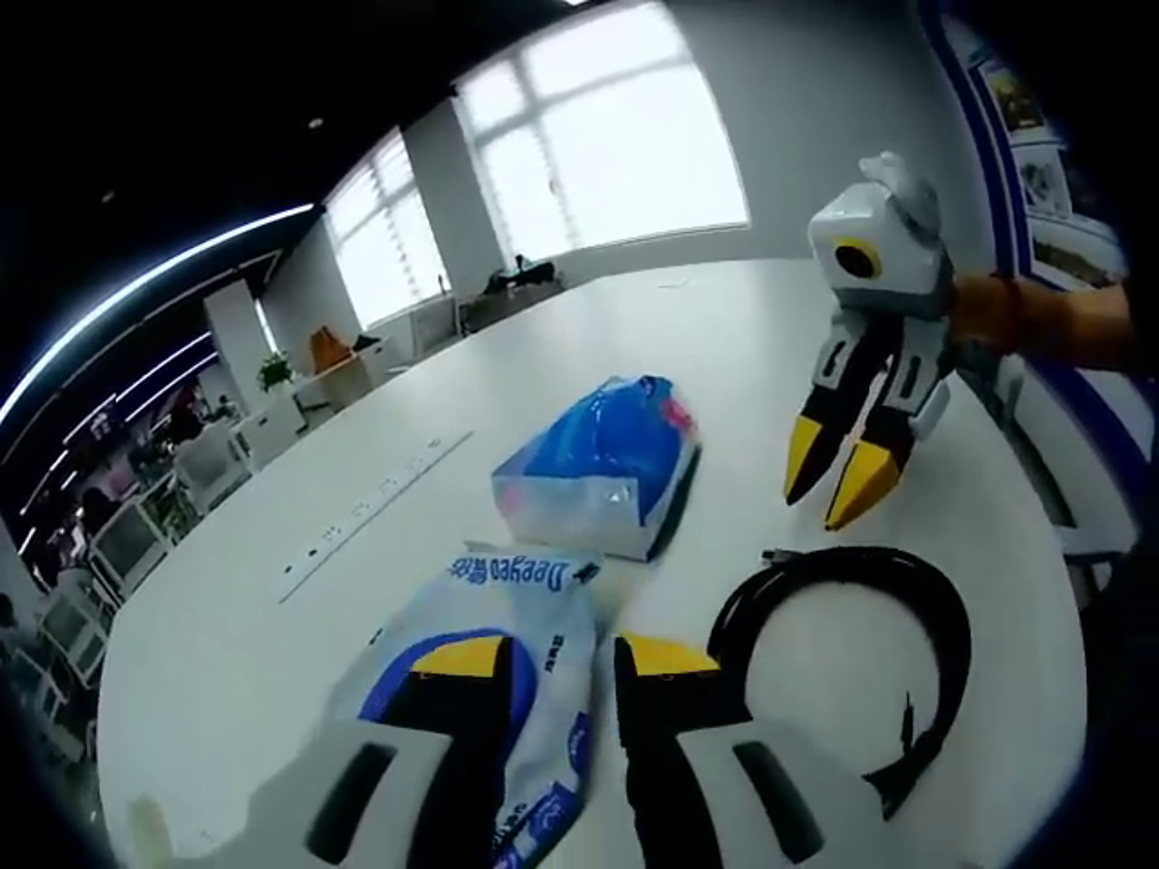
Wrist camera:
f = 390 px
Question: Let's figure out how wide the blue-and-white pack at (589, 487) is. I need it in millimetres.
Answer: That'd be about 89 millimetres.

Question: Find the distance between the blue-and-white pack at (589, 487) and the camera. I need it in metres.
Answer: The depth is 0.208 metres.

